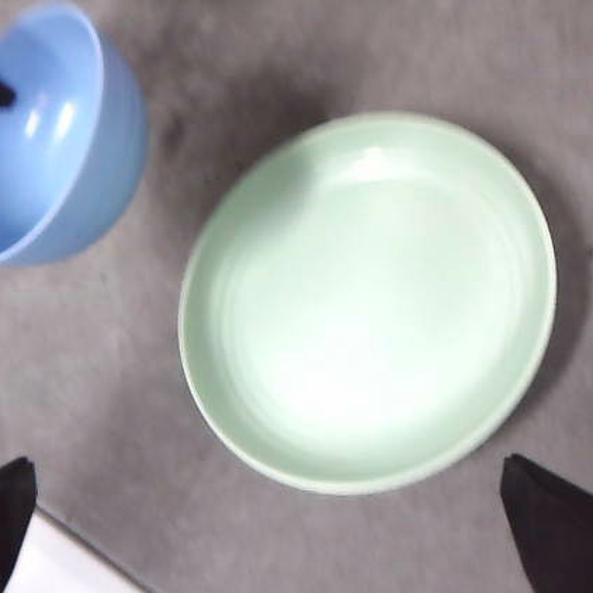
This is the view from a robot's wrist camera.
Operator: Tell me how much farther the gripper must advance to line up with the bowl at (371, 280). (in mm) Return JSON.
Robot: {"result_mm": 220}
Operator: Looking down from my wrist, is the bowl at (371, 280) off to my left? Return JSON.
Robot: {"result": false}
